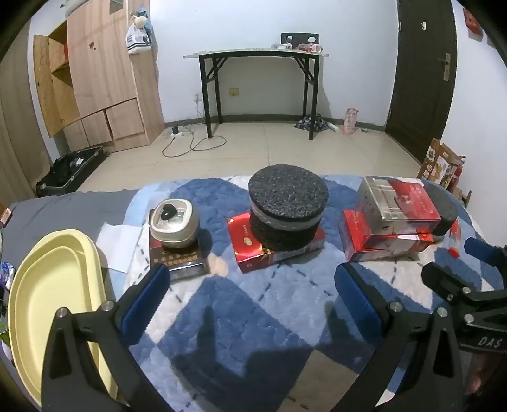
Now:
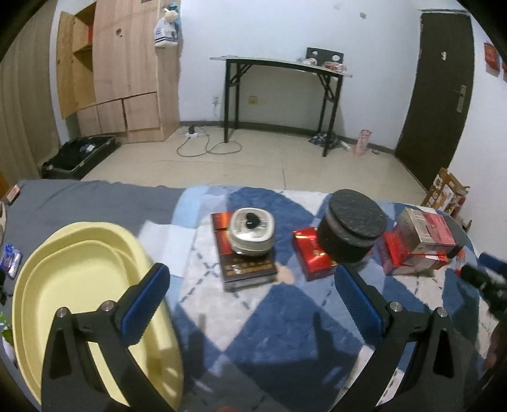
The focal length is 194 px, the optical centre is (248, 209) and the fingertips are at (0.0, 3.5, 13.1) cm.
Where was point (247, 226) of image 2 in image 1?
[164, 217]
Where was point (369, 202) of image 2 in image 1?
[302, 177]
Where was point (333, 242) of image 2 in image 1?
[260, 227]
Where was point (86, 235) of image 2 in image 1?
[57, 242]
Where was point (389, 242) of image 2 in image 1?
[349, 222]
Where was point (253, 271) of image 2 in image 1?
[178, 263]
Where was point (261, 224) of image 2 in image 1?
[178, 214]
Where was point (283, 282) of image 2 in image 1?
[216, 274]
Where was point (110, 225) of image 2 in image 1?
[73, 231]
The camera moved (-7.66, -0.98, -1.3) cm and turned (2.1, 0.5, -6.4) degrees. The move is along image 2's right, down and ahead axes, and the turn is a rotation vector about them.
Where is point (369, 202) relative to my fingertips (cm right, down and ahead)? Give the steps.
Same point in image 1: (302, 177)
Lens distortion: too large to triangulate
Depth by eye ≈ 17.7 cm
Right of the camera ≈ 12.8 cm
Down from the camera ≈ -0.7 cm
From the fingertips = (right, down, depth) − fingertips = (12.8, -0.7, 17.7) − (0.0, 3.5, 13.1) = (12.8, -4.2, 4.6) cm
Is that point where the fingertips would close? no
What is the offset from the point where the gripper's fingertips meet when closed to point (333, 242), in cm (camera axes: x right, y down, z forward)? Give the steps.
Same point in image 1: (260, 227)
Lens distortion: too large to triangulate
Depth by eye ≈ 17.3 cm
Right of the camera ≈ 8.2 cm
Down from the camera ≈ 3.1 cm
From the fingertips = (right, down, depth) − fingertips = (8.2, 3.1, 17.3) − (0.0, 3.5, 13.1) = (8.2, -0.4, 4.2) cm
Is that point where the fingertips would close? no
